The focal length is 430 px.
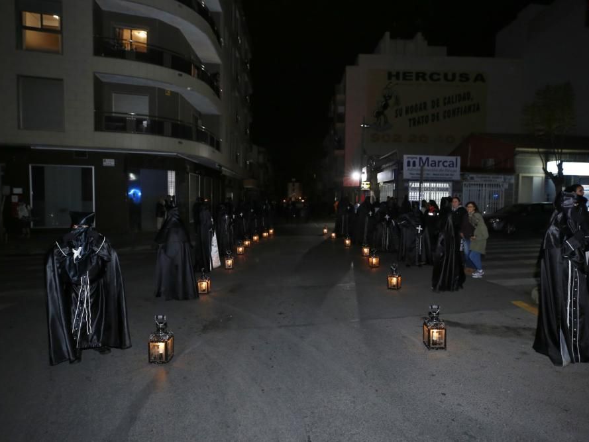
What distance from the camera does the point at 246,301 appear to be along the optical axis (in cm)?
777

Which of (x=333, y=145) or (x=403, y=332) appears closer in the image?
(x=403, y=332)

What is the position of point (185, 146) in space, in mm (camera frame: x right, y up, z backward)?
(-5746, 3965, -22809)

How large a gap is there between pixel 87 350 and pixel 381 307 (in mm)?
4489

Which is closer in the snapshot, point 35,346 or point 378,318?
point 35,346

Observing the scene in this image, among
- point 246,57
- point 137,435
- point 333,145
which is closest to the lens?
point 137,435

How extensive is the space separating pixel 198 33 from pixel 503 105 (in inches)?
1189

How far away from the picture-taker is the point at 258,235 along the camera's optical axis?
63.9 feet

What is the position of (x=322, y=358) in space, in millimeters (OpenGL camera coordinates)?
(335, -1607, -5009)

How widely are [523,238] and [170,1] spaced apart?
20.2 metres

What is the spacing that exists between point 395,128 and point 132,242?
2904cm

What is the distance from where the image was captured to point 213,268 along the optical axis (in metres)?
11.1

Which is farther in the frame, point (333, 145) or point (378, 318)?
point (333, 145)

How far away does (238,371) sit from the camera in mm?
4664

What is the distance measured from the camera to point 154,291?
8.64 m

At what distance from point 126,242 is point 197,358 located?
13697 millimetres

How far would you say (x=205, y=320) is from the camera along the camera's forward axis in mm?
6627

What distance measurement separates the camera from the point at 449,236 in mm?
8130

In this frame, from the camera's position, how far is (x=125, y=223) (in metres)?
21.1

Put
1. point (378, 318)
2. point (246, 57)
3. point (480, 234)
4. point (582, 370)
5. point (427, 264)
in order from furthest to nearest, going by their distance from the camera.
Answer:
point (246, 57) > point (427, 264) > point (480, 234) > point (378, 318) > point (582, 370)

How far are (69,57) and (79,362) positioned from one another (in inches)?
734

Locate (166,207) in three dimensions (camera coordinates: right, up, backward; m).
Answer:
(-2.41, 0.26, -8.14)

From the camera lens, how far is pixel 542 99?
28270mm
